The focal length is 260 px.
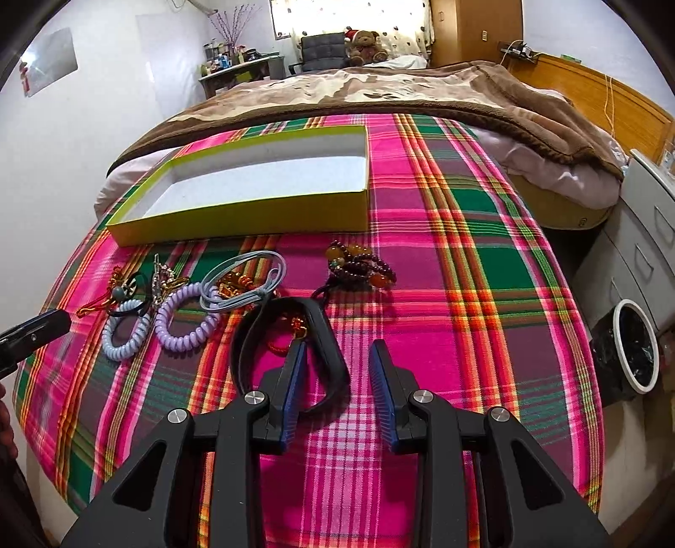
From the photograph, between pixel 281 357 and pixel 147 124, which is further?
pixel 147 124

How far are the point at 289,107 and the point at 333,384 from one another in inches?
24.25

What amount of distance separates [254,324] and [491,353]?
0.412 ft

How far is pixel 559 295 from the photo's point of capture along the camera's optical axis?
12.9 cm

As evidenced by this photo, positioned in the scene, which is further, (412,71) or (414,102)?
(412,71)

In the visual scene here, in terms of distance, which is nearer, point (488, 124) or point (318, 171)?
point (318, 171)

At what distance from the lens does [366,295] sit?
15.0cm

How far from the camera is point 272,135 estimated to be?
10.45 inches

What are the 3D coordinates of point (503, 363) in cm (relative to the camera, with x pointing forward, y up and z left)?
(11.1, -4.2, -8.8)

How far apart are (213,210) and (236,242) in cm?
3.2

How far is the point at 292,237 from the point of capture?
7.38 inches

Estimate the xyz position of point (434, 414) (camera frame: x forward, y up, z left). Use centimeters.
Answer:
(6.7, -3.9, -2.9)

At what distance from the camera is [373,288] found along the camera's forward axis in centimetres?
15.2

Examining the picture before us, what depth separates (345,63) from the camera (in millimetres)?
1689

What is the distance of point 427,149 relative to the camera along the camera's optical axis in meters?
0.266

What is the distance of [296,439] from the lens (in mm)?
101

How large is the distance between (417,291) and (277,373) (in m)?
0.094
